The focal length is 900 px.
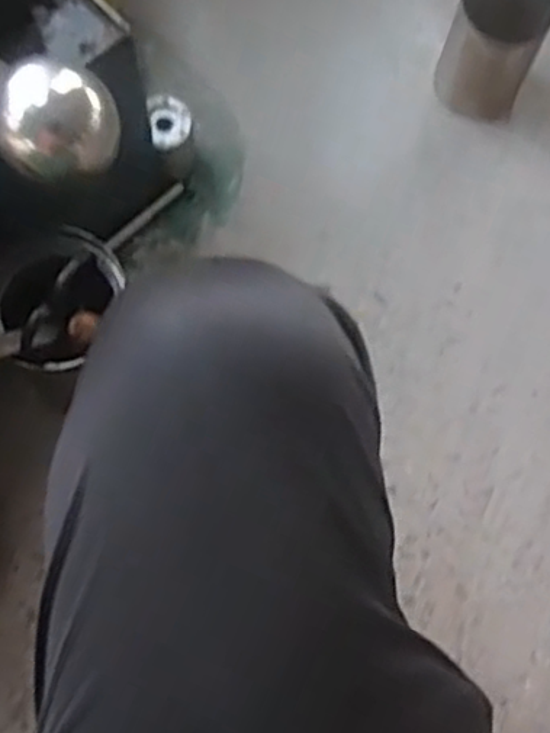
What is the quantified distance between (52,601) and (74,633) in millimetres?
23

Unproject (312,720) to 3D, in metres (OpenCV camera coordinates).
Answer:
(0.016, 0.155, 0.385)

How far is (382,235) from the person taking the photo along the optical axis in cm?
95.0

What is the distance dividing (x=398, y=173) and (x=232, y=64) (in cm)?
20.6

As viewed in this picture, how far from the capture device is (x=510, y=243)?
3.091ft

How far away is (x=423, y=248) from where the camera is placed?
94.8cm

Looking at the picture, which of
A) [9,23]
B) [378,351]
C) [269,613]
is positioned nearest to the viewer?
[269,613]

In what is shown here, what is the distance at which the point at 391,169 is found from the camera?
3.185ft

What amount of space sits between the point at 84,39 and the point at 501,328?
0.47m

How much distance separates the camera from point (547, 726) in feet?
2.65

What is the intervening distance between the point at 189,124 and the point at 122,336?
1.746ft

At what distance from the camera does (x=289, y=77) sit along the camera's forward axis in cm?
97.3

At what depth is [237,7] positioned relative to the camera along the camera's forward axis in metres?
0.98

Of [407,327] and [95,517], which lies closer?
[95,517]

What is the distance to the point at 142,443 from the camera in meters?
0.40

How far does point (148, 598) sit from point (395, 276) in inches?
23.33

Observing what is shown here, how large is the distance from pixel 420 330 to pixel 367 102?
258 millimetres

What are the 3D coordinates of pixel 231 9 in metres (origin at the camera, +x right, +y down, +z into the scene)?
(-0.045, -0.373, 0.978)

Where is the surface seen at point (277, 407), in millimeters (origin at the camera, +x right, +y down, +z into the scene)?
(1, 18, 396)

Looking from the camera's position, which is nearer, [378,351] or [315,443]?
[315,443]

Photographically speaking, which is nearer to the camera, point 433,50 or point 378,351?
point 378,351

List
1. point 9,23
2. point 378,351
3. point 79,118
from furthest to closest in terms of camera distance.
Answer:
point 378,351 > point 9,23 > point 79,118

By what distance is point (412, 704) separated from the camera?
16.59 inches
